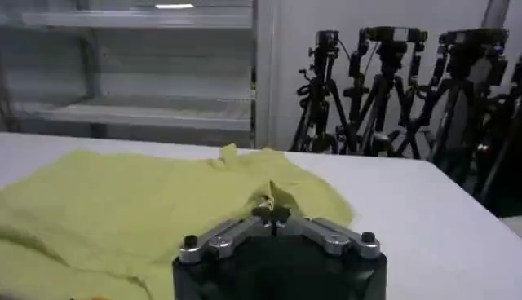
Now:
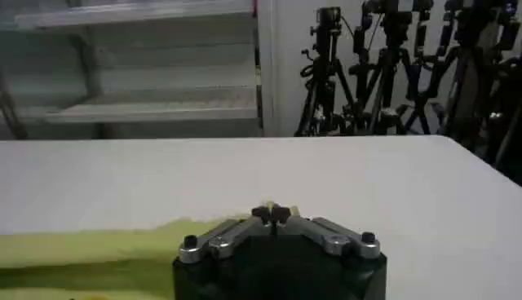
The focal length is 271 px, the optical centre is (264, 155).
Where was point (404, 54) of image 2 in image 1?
[397, 81]
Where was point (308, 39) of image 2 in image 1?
[307, 60]
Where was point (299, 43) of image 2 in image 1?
[298, 63]
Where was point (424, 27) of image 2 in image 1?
[418, 57]
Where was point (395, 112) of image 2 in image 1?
[387, 137]
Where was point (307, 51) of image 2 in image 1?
[304, 71]
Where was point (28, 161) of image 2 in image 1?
[12, 154]
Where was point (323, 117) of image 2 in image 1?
[316, 136]
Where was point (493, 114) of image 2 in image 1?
[480, 146]
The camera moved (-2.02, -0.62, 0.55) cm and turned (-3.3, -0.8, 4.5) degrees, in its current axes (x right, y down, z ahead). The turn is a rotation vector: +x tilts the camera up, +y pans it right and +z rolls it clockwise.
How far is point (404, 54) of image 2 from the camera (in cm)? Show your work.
Match in image 1: (397, 81)
Lens distortion: small
Without the rotation = (397, 81) rotated by (3.3, 0.8, -4.5) degrees = (397, 53)
Disparity in x = 397 - 404 = -7 px, too small to triangulate
Estimated depth ≈ 102.7 cm
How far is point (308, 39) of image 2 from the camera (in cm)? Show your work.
Match in image 1: (307, 60)
Lens distortion: small
Without the rotation = (307, 60) rotated by (3.3, 0.8, -4.5) degrees = (304, 39)
Disparity in x = 304 - 308 = -4 px, too small to triangulate
Estimated depth ≈ 134.4 cm
